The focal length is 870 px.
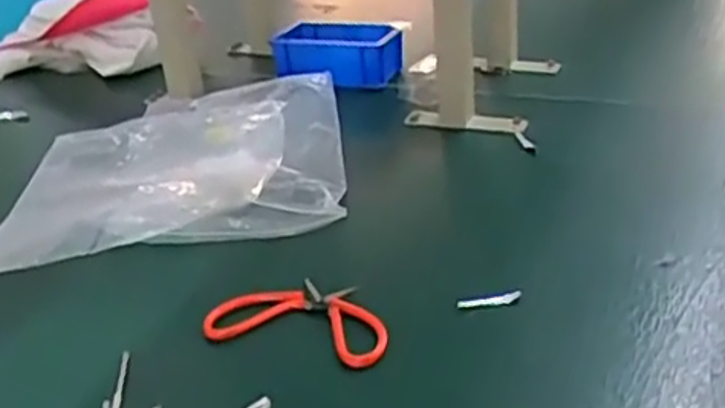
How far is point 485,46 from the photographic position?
1159 millimetres

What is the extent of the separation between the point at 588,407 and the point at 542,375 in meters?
0.05

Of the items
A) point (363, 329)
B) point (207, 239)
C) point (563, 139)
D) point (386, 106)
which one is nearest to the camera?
point (363, 329)

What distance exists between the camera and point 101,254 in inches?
27.08

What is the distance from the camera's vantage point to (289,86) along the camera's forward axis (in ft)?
3.03

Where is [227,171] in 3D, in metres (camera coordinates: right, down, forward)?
(-0.122, -0.029, 0.804)

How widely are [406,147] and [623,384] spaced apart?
16.10 inches

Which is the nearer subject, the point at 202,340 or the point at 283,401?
the point at 283,401

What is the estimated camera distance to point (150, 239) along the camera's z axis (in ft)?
2.33

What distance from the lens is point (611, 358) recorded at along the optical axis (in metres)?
0.57

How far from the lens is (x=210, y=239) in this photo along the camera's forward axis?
723 mm

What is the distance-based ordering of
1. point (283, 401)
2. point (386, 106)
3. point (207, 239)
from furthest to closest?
point (386, 106), point (207, 239), point (283, 401)

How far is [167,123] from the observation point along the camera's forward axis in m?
0.91

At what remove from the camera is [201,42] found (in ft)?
3.78

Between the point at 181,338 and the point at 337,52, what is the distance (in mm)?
462

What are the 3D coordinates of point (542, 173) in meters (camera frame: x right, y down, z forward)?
(0.177, -0.030, 0.853)

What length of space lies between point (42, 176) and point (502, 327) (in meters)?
0.48

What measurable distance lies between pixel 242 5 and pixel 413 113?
1.751ft

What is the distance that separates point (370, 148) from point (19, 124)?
460 mm

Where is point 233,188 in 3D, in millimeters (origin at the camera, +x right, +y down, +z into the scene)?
(-112, -13, 773)

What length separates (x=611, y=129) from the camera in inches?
34.12

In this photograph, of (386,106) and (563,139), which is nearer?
(563,139)

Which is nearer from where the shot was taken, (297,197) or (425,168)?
(297,197)
